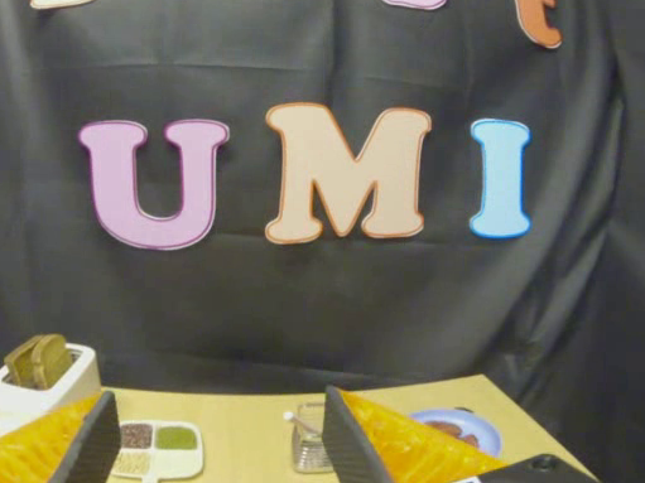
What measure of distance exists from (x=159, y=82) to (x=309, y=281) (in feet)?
1.88

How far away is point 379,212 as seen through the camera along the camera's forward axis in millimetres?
879

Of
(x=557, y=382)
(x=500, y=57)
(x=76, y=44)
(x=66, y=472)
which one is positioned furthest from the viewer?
(x=557, y=382)

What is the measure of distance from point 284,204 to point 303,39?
1.347 feet

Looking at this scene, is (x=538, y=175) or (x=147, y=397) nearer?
(x=147, y=397)

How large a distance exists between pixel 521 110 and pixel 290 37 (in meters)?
0.60

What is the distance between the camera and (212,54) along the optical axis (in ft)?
2.46

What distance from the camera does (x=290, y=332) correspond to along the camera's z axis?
89.2 cm

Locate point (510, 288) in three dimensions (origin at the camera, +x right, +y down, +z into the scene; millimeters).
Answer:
(474, 130, 954)

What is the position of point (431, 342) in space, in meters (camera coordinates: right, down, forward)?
(0.269, 0.273, 0.950)

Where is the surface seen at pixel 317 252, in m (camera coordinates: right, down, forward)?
(-0.009, 0.027, 0.869)

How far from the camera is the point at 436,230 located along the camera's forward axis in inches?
36.07

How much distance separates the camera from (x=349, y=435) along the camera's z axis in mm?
117

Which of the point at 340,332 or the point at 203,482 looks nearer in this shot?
the point at 203,482

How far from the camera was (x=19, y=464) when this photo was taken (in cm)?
7.0

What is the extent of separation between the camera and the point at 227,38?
750mm

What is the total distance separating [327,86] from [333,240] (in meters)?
0.37

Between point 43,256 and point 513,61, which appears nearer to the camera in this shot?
point 43,256

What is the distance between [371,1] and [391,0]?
0.177 ft

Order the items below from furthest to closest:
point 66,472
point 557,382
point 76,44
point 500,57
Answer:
point 557,382, point 500,57, point 76,44, point 66,472

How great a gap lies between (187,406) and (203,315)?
9.35 inches

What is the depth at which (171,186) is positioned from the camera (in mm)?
785

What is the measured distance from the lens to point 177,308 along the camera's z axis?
2.736 feet
